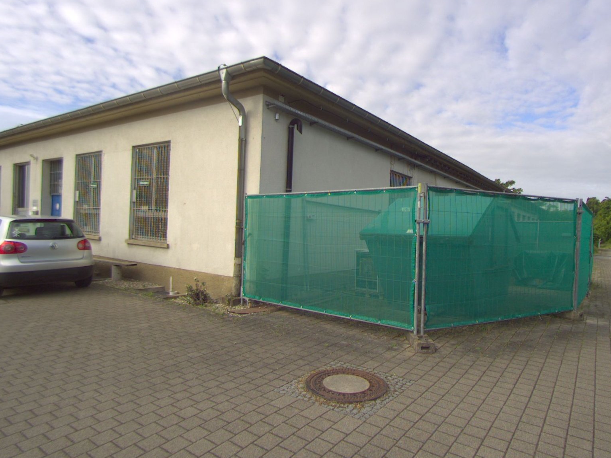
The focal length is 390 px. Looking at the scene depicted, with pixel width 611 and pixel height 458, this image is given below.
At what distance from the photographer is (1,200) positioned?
51.2 ft

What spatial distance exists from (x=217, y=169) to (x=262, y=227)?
5.31ft

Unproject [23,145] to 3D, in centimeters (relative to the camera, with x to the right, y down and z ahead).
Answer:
(-986, -281, 1428)

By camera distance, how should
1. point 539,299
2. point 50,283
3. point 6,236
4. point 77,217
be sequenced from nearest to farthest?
point 539,299
point 6,236
point 50,283
point 77,217

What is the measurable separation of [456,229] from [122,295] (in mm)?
6016

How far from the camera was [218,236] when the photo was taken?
784 centimetres

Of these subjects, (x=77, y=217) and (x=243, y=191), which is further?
(x=77, y=217)

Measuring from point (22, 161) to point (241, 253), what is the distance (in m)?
12.7

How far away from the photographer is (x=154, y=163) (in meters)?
9.45

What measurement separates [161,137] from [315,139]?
3.55 meters

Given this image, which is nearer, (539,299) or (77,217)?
(539,299)

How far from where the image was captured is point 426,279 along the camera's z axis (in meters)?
5.20

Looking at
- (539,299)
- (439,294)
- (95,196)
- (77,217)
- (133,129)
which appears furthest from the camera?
(77,217)

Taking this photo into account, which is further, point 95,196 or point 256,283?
point 95,196

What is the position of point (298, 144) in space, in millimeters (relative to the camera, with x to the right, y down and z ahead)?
(-134, -1662, 8079)

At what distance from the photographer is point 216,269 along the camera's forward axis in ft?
25.9

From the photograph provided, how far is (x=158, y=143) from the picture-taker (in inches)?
363

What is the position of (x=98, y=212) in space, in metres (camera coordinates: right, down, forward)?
(-5.55, -0.43, 10.83)

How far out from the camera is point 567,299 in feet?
21.3

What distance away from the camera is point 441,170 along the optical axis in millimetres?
14432

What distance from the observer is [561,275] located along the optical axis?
6.36m

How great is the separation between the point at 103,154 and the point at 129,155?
50.0 inches

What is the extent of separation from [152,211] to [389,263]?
6384 millimetres
